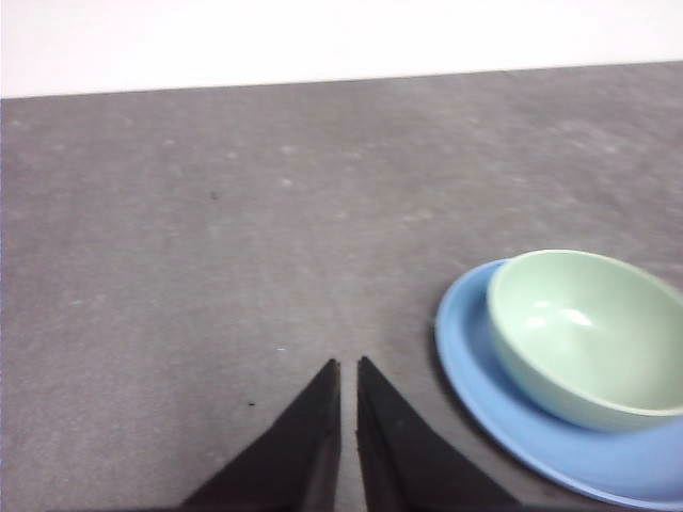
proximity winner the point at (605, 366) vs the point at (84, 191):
The point at (605, 366).
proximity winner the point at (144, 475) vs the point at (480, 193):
The point at (144, 475).
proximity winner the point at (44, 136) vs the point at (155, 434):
The point at (155, 434).
